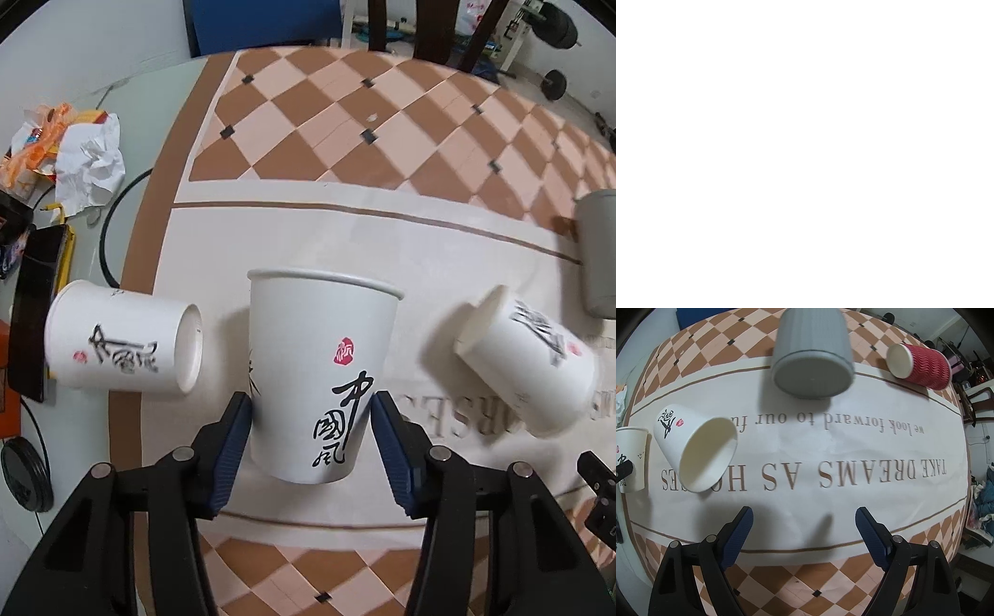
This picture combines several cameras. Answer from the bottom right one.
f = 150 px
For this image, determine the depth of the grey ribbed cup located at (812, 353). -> Approx. 7.8 cm
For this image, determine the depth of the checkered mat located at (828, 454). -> Approx. 14.5 cm
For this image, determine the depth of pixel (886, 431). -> Approx. 15.3 cm
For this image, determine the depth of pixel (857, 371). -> Approx. 15.1 cm
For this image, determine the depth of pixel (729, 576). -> Approx. 13.0 cm
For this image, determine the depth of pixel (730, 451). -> Approx. 12.9 cm
